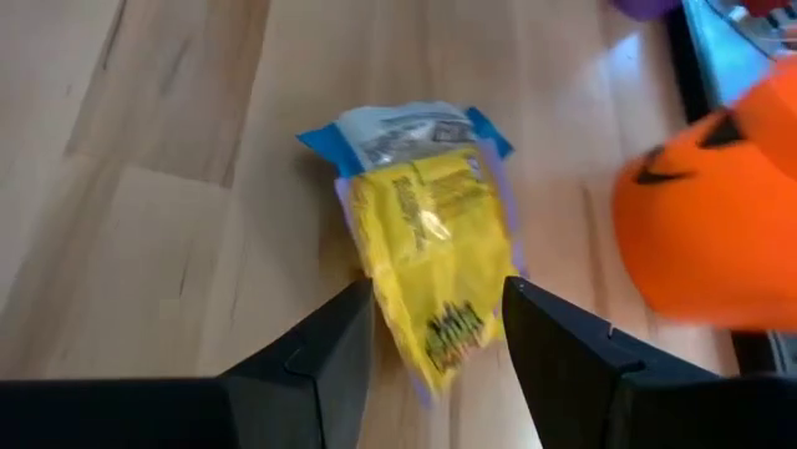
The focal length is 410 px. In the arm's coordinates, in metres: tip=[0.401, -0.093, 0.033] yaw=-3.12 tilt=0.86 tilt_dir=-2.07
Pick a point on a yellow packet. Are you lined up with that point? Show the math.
Yellow packet: pixel (435, 255)
Going straight down, the gripper lands at: (401, 305)
Gap right in the picture ≈ 0.011 m
Gap up in the picture ≈ 0.017 m
Picture right, in the arm's axes = (cos(yaw), sin(yaw)) = (cos(-3.12), sin(-3.12)) = (-1.000, -0.022)
Picture up, in the arm's axes = (-sin(yaw), cos(yaw)) = (0.022, -1.000)
Move = gap right × picture right + gap up × picture up = 0.011 × (-1.000, -0.022) + 0.017 × (0.022, -1.000) = (-0.011, -0.017) m
Target = tip + move = (0.401, -0.093) + (-0.011, -0.017) = (0.390, -0.110) m
Distance to move = √((-0.011)² + (-0.017)²) = 0.02025 m
Lined up (within 0.02 m)? 0.02025 ≥ 0.02, so no
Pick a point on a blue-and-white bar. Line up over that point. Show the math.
Blue-and-white bar: pixel (405, 125)
Going straight down, the gripper lands at: (401, 305)
Gap right in the picture ≈ -0.002 m
Gap up in the picture ≈ 0.063 m
Picture right, in the arm's axes = (cos(yaw), sin(yaw)) = (cos(-3.12), sin(-3.12)) = (-1.000, -0.022)
Picture up, in the arm's axes = (-sin(yaw), cos(yaw)) = (0.022, -1.000)
Move = gap right × picture right + gap up × picture up = -0.002 × (-1.000, -0.022) + 0.063 × (0.022, -1.000) = (0.003, -0.063) m
Target = tip + move = (0.401, -0.093) + (0.003, -0.063) = (0.404, -0.156) m
Distance to move = √(0.003² + (-0.063)²) = 0.063 m
Lined up before moving (within 0.02 m)? 0.063 ≥ 0.02, so no
